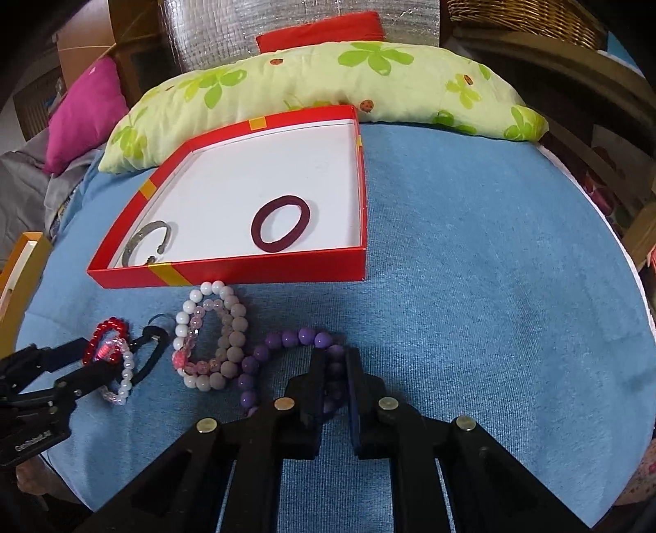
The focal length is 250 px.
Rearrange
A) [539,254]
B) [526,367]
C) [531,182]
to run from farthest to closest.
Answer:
[531,182] > [539,254] > [526,367]

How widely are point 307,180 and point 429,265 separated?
0.134 m

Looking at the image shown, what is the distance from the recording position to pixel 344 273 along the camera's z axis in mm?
150

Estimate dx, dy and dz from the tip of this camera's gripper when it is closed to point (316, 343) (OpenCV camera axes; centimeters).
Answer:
(-1.0, -0.8, 0.2)

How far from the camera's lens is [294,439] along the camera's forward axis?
0.063 meters

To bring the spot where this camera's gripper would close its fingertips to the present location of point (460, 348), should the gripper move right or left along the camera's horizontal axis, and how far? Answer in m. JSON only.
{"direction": "right", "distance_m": 0.070}

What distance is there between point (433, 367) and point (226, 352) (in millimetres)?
115

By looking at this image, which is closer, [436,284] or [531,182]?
[436,284]

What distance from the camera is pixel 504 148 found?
0.264 meters

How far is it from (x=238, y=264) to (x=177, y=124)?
0.335 m

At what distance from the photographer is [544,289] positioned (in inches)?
5.45

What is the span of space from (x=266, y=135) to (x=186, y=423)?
1.133ft

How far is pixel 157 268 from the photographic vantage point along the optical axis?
148 millimetres

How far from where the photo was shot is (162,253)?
19.0 centimetres

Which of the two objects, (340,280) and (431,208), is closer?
(340,280)

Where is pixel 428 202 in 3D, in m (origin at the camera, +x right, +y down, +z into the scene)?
(0.082, -0.074, 0.196)

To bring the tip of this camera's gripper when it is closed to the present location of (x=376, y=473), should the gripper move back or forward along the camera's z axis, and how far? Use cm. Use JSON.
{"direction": "back", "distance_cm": 3.3}

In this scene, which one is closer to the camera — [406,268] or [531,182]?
[406,268]

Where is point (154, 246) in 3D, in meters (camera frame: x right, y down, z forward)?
(-0.173, -0.041, 0.198)

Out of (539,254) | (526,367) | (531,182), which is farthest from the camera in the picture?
(531,182)

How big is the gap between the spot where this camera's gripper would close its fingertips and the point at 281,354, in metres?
0.030

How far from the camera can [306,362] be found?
0.130 metres

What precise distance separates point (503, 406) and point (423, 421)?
80mm

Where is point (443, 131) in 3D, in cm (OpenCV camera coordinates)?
(16.0, -22.7, 28.6)

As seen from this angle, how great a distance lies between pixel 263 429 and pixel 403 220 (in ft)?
0.563

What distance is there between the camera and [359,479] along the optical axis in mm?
96

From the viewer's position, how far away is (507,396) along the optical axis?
0.105 m
